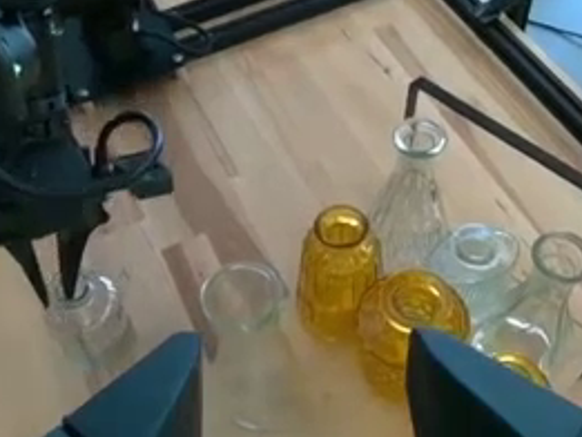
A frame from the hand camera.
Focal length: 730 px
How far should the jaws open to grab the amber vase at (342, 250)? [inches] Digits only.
2.1
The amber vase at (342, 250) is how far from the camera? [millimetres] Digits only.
475
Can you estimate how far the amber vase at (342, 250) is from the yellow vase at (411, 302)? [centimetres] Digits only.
5.5
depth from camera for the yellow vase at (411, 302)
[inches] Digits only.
18.1
